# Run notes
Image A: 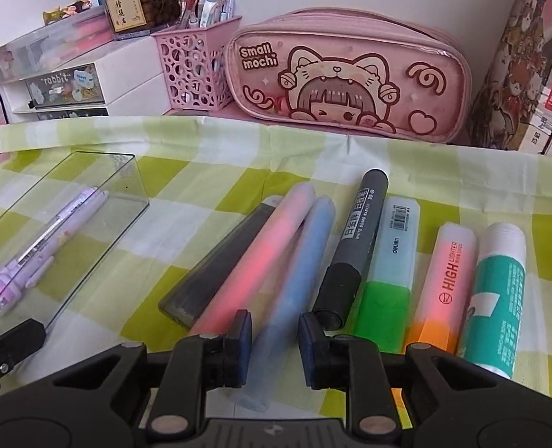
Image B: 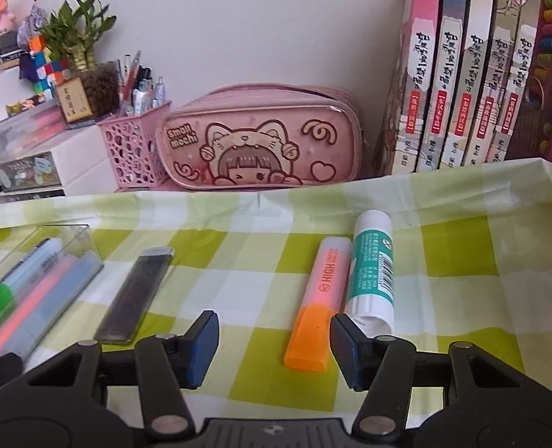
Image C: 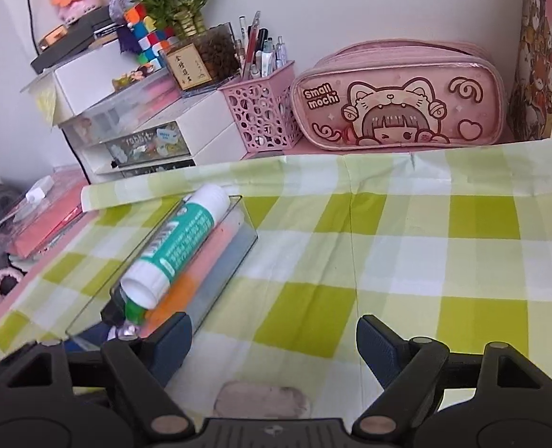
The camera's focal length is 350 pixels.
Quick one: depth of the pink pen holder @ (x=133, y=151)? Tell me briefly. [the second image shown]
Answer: It's roughly 42.5 centimeters from the lens.
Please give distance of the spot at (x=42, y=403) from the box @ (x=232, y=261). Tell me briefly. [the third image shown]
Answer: Straight line: 22.8 centimeters.
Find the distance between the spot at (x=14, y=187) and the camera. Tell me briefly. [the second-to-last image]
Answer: Roughly 39.1 centimeters from the viewpoint.
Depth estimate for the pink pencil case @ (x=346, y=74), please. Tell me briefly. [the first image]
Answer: 28.0 centimeters, roughly.
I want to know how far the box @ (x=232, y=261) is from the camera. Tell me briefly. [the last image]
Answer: That's 28.1 centimeters.
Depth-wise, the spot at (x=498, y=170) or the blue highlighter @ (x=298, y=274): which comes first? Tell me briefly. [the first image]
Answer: Closer: the blue highlighter @ (x=298, y=274)
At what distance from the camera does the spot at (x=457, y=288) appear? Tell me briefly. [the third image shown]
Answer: Depth: 20.0 centimeters.
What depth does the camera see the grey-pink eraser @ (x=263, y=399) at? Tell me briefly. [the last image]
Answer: About 17.3 centimeters.
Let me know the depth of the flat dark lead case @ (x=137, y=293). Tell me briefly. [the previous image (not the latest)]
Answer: It's 25.4 centimeters away.
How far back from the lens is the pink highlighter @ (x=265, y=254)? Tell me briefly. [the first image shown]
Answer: I'd estimate 18.1 centimeters.
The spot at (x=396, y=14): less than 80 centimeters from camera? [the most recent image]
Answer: yes
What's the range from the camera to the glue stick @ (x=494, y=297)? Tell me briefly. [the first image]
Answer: Depth: 13.9 centimeters.
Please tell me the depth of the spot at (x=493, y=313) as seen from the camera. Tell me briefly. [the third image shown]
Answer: Its depth is about 17.5 centimeters.
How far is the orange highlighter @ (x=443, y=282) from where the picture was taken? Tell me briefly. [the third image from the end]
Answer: The orange highlighter @ (x=443, y=282) sits about 16.7 centimeters away.
